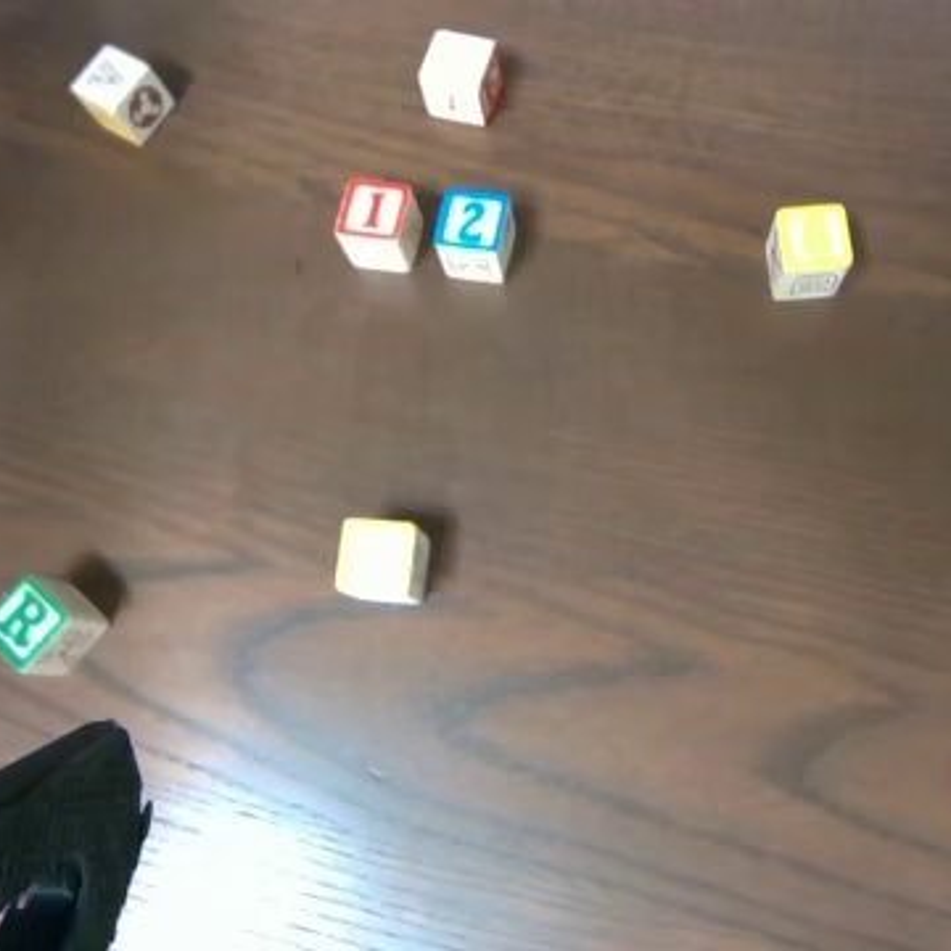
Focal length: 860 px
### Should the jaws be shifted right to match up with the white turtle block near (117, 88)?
no

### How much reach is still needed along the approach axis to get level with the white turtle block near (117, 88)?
Roughly 15.3 inches ahead of the tips.

